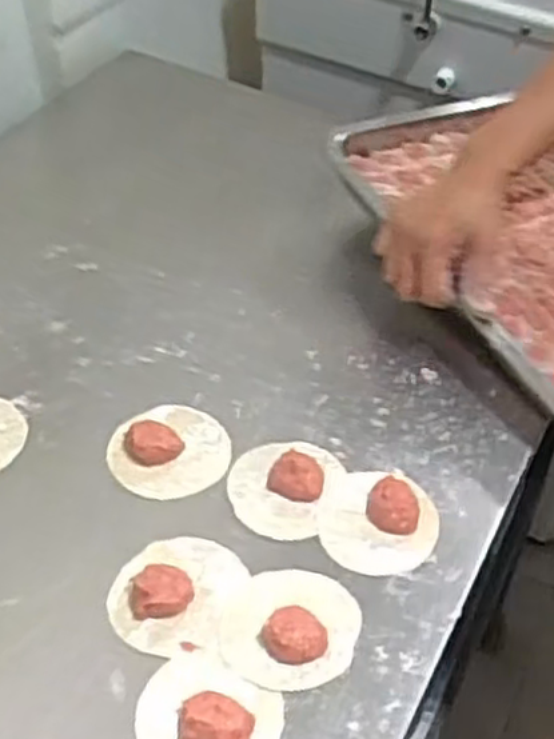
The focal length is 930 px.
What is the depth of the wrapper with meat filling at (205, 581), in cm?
59.4
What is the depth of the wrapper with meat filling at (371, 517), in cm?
65.2
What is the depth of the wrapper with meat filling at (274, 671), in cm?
58.3
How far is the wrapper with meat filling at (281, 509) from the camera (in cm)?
66.3
